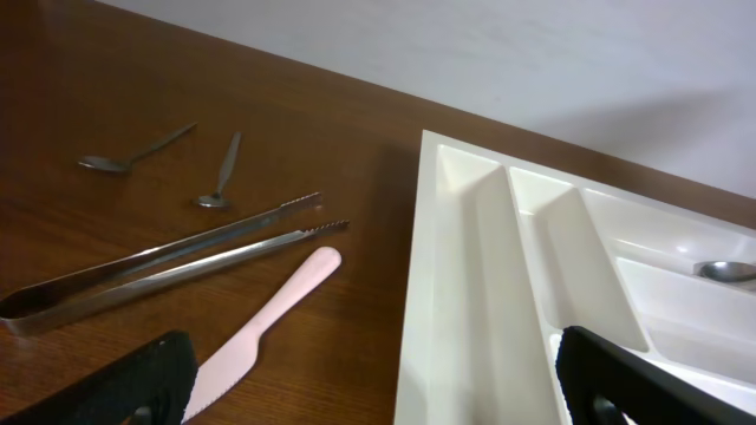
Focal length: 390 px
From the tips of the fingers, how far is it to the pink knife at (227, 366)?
The gap between the jaw tips and the pink knife at (227, 366) is about 16.5 cm.

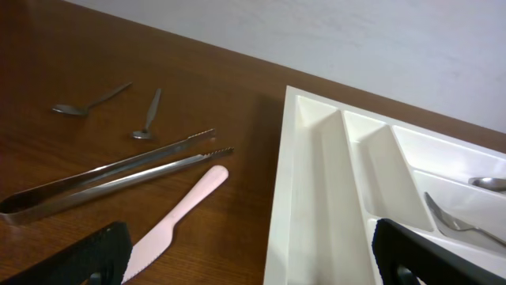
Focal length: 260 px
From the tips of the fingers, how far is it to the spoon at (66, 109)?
The gap between the jaw tips and the spoon at (66, 109) is about 33.5 cm.

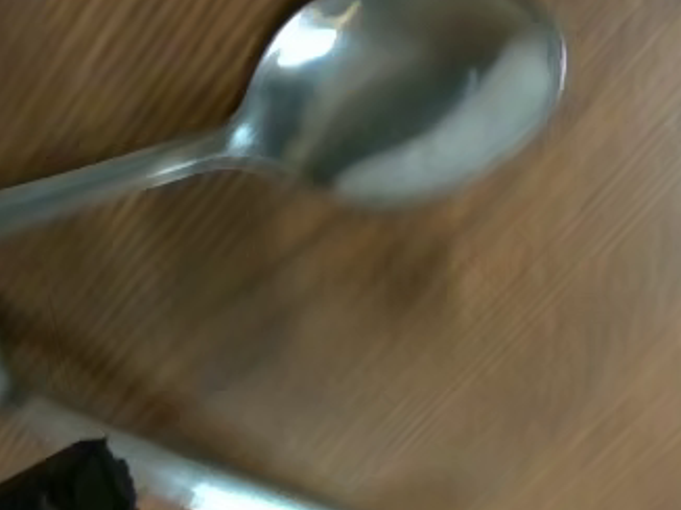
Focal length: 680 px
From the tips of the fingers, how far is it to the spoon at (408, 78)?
The gap between the jaw tips and the spoon at (408, 78) is about 8.0 cm.

